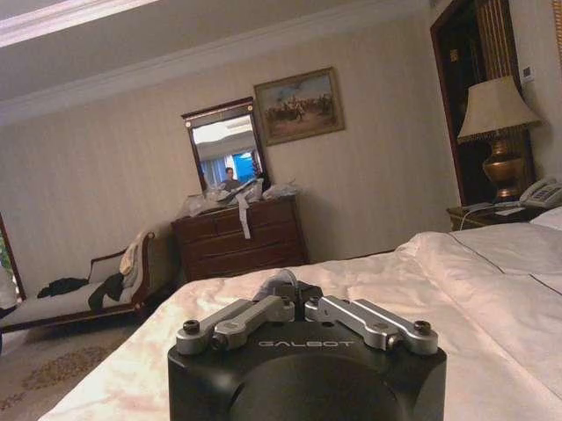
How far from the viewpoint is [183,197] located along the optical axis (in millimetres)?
3692

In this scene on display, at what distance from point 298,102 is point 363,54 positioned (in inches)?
30.88

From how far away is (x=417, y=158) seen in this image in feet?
11.323

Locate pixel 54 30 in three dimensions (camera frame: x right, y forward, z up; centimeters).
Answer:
(-170.9, 257.0, 136.6)

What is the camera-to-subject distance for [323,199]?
3.570 metres

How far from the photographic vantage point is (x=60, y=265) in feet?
12.784

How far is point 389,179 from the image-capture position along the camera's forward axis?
3.494 metres

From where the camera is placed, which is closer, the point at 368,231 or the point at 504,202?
the point at 504,202

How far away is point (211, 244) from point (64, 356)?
5.041ft

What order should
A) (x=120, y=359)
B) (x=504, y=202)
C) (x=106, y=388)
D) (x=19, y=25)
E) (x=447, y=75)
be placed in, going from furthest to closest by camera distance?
1. (x=447, y=75)
2. (x=19, y=25)
3. (x=504, y=202)
4. (x=120, y=359)
5. (x=106, y=388)

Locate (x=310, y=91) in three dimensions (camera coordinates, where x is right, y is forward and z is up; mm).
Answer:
(298, 3455, 1190)

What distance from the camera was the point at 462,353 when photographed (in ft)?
2.238

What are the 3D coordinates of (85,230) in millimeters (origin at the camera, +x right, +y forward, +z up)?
(-2198, 3827, -228)

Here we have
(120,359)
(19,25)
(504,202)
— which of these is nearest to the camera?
(120,359)

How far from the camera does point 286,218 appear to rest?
3.106 m

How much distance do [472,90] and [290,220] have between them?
1691 millimetres

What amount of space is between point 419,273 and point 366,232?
93.01 inches

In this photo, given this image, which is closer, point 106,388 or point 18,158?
point 106,388

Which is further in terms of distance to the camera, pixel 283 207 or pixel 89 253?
pixel 89 253

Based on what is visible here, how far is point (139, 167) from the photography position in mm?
3700

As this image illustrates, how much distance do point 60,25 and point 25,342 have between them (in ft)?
10.019

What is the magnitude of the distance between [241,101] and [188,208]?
1203 millimetres

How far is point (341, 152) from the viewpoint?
3505 millimetres
